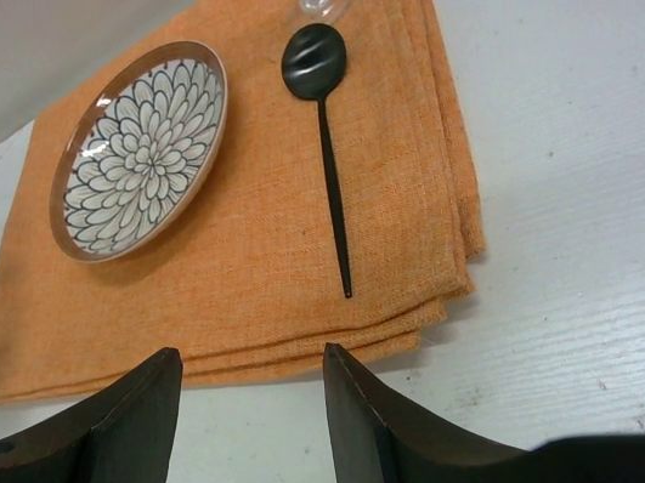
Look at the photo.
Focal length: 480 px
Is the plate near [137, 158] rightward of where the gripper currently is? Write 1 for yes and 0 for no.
0

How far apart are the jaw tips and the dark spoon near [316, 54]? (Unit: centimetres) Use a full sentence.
The dark spoon near [316, 54] lies roughly 25.7 centimetres from the fingertips.

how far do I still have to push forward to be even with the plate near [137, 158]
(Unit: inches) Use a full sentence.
Counting only the direction the gripper points, the plate near [137, 158] is ahead of the jaw tips by 11.5 inches.

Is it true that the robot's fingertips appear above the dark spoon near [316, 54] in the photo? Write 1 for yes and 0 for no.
0.

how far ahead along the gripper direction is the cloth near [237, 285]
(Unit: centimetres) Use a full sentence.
Only counting the approach direction, the cloth near [237, 285] is forward of the fingertip plane by 12.5 centimetres.

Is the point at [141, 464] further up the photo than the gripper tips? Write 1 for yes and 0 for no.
0.

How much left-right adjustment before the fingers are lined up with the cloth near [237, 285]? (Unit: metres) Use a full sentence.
For the fingers to line up with the cloth near [237, 285], the hand should shift 0.014 metres left.

